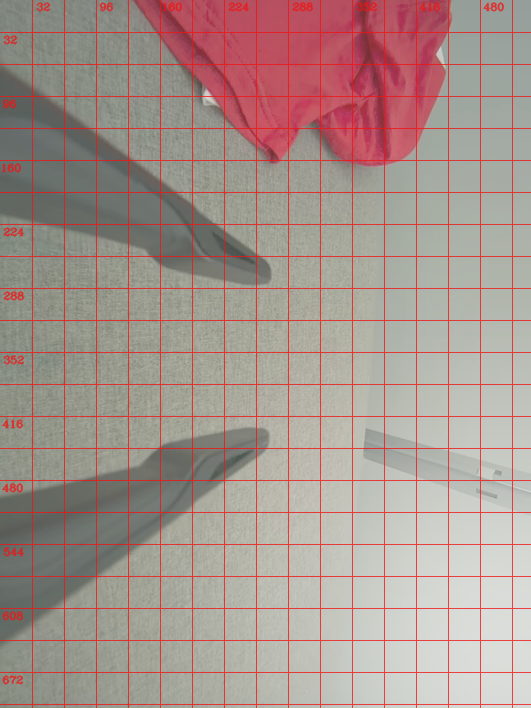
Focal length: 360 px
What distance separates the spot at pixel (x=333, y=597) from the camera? The spot at pixel (x=333, y=597) sits about 44.7 cm away.
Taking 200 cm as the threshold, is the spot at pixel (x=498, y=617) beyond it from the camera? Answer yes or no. no
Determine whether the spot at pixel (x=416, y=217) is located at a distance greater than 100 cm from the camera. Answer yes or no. no
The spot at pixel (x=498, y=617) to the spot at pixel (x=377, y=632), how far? I'd say 28.3 cm.
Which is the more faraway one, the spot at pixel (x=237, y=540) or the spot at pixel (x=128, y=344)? It's the spot at pixel (x=237, y=540).
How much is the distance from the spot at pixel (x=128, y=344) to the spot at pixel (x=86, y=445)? About 5.4 cm apart.
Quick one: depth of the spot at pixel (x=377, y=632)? 81.2 cm.
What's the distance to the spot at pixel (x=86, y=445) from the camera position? I'd estimate 17.9 cm.
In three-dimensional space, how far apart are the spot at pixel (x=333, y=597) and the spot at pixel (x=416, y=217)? That's roughly 63.2 cm.
